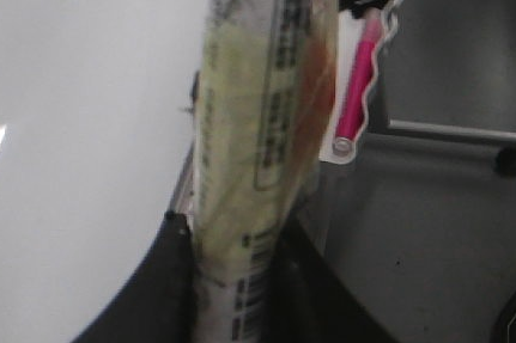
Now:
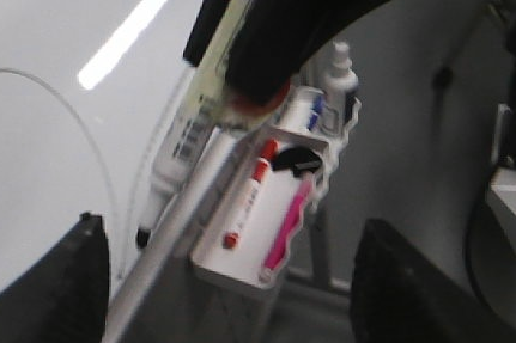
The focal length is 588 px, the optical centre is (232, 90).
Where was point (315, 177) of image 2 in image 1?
[384, 13]
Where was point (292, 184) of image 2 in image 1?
[354, 27]
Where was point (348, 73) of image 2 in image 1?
out of view
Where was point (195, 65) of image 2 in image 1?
moved
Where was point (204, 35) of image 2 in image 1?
moved
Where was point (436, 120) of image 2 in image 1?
out of view
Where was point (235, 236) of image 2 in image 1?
hidden
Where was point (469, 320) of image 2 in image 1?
on the gripper
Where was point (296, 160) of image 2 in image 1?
out of view
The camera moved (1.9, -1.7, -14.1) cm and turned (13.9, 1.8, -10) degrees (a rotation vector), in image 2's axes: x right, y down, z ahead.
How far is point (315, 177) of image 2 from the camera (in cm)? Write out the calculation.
In image 1: (384, 13)
Lens distortion: small
Without the rotation = (384, 13) rotated by (-13.9, -1.8, 10) degrees = (363, 182)
Shift in x = 363 - 315 = 48 px
Pixels from centre = 363 - 232 = 131 px
Depth = (focal length × move right - pixels from centre × move ahead) / shift = (588 × 1.9 - 131 × (-14.1)) / 48 = (1117.2 - (-1847.1)) / 48 = 2964.3 / 48 = 61.8 cm
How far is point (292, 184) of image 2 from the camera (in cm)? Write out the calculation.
In image 1: (354, 27)
Lens distortion: small
Without the rotation = (354, 27) rotated by (-13.9, -1.8, 10) degrees = (332, 190)
Shift in x = 332 - 292 = 40 px
Pixels from centre = 332 - 232 = 100 px
Depth = (focal length × move right - pixels from centre × move ahead) / shift = (588 × 1.9 - 100 × (-14.1)) / 40 = (1117.2 - (-1410)) / 40 = 2527.2 / 40 = 63.2 cm
